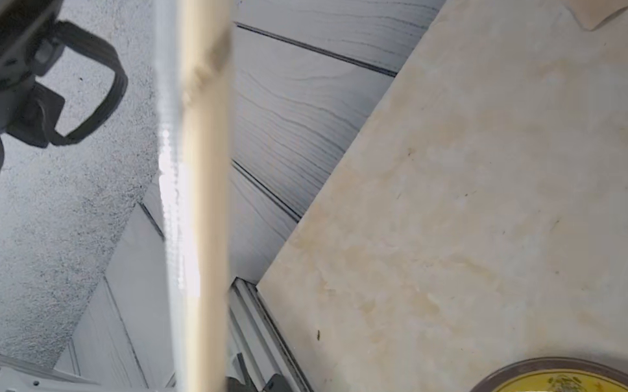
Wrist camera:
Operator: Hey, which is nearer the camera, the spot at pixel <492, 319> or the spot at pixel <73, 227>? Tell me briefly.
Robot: I'd say the spot at pixel <492, 319>.
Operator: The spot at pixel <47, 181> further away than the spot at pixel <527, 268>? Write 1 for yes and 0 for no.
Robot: 1
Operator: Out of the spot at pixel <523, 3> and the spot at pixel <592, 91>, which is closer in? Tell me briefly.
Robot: That would be the spot at pixel <592, 91>.
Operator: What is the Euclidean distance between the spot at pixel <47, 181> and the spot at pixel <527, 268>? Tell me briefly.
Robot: Somewhere around 53.0 centimeters.
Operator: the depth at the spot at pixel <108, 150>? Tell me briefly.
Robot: Looks like 53.7 centimeters.
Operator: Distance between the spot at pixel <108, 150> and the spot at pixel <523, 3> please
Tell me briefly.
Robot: Somewhere around 48.9 centimeters.
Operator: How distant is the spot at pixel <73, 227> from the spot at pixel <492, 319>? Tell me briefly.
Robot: Straight line: 50.0 centimeters.
